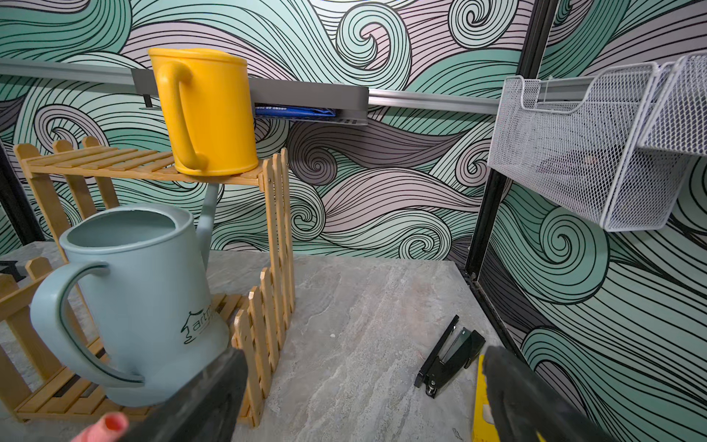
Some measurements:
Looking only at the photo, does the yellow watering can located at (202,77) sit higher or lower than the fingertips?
The yellow watering can located at (202,77) is higher in the photo.

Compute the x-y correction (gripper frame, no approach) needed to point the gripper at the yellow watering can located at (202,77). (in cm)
Move 16.2 centimeters to the left and 9.5 centimeters up.

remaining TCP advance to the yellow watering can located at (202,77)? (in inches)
Around 8.6 inches forward.

